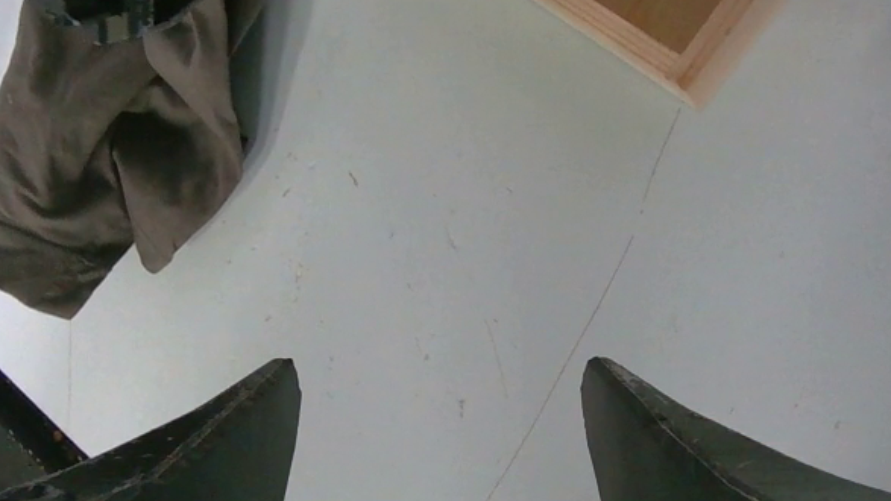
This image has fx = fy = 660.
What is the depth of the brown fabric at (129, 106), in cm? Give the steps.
Actual size ~ 11.6 cm
Endpoints: (7, 71), (240, 139)
Apparent size = sqrt((240 - 7)**2 + (139 - 71)**2) = 243 px
Distance from the camera = focal length * actual size / apparent size = 660 * 11.6 / 243 = 31.5 cm
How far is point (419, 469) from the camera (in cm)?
29.7
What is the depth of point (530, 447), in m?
0.272
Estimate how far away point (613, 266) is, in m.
0.246
